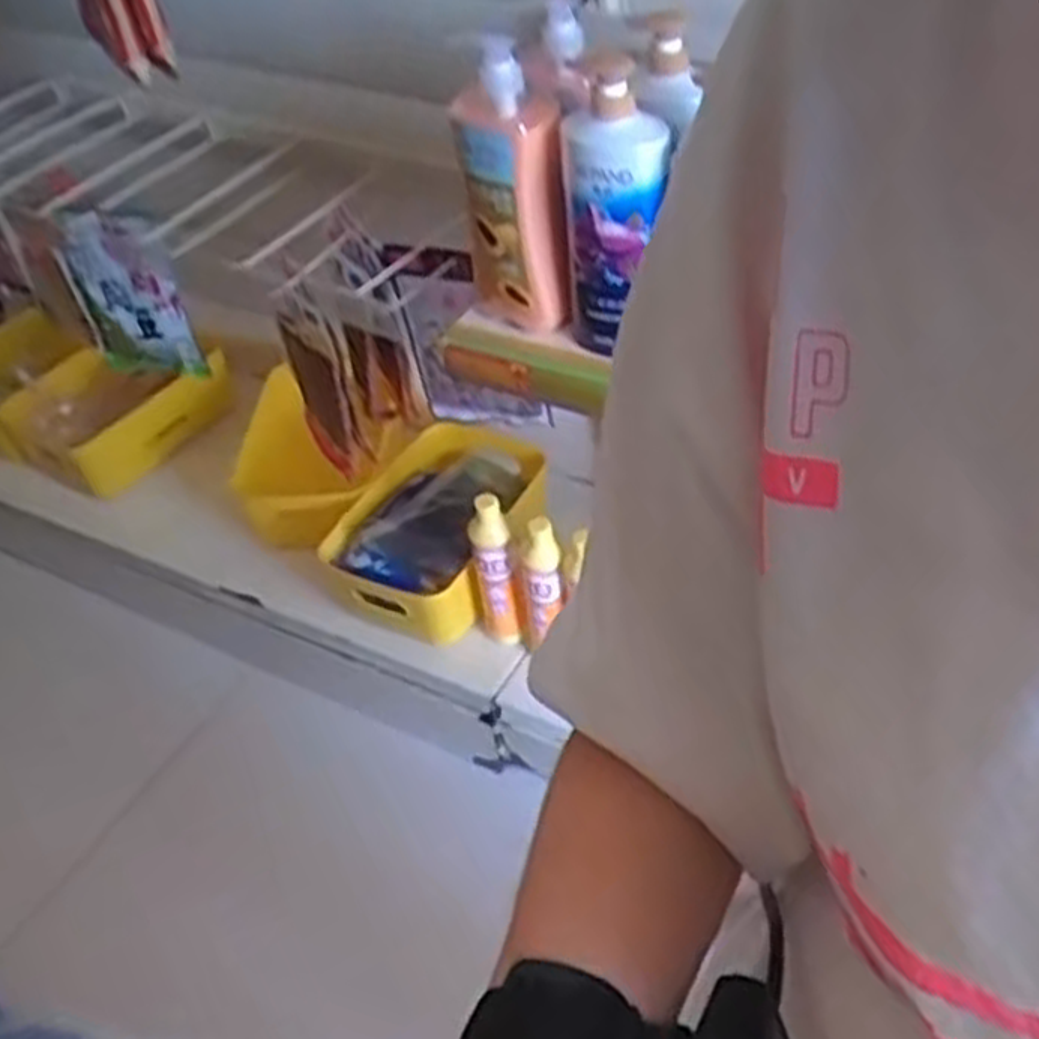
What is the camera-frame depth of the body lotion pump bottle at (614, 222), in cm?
94.7
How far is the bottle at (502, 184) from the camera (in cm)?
97.6
